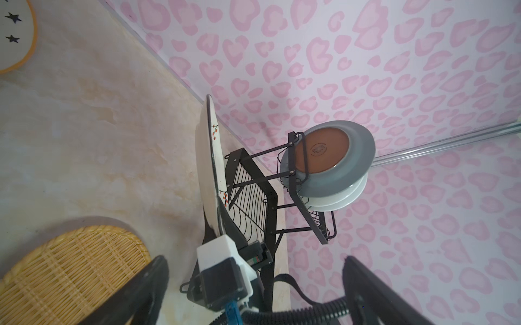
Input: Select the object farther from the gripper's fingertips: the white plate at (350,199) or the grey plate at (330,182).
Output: the white plate
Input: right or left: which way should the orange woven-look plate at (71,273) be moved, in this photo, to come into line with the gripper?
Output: right
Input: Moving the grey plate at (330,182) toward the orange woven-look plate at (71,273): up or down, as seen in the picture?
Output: down
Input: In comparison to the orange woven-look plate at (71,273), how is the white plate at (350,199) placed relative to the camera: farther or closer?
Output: farther
